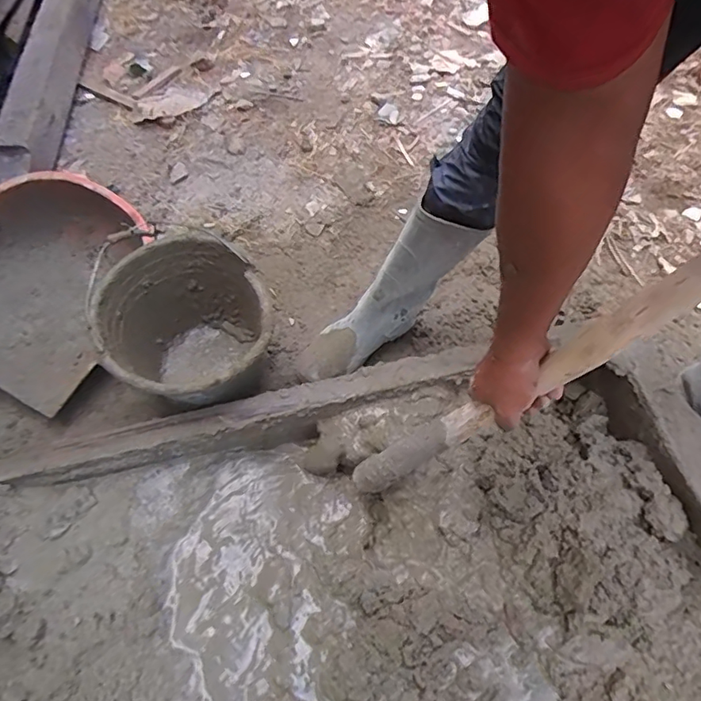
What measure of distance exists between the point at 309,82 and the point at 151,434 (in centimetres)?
113.5

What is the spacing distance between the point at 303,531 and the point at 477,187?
1.922 feet

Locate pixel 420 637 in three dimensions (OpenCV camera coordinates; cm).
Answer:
(9.2, 37.7, 68.2)

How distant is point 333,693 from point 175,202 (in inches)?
41.50

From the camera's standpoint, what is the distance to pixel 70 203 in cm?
107.7

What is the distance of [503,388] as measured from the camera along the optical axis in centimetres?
54.5

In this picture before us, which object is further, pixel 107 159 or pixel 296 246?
pixel 107 159

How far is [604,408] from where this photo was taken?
0.879 meters

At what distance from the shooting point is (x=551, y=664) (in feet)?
2.190

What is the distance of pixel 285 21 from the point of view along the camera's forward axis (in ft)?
5.300

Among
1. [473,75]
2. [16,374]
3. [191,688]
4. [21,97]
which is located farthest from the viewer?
[473,75]

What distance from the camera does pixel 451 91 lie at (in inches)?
56.34

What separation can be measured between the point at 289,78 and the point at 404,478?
1.228 metres

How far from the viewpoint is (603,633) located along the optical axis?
676 mm

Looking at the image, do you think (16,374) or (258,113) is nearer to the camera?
(16,374)

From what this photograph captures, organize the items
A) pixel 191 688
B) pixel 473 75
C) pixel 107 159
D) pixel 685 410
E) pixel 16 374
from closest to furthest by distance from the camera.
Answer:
pixel 191 688, pixel 685 410, pixel 16 374, pixel 107 159, pixel 473 75

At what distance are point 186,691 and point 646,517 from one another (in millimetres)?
692

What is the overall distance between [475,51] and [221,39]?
0.763m

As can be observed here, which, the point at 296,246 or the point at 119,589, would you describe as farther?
the point at 296,246

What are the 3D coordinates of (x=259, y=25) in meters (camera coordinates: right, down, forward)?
(-0.281, -1.005, 1.604)

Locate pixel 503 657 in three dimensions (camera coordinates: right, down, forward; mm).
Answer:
(200, 400, 676)

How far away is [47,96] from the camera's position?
1.260 meters

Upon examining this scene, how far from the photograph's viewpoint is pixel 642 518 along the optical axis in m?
0.765
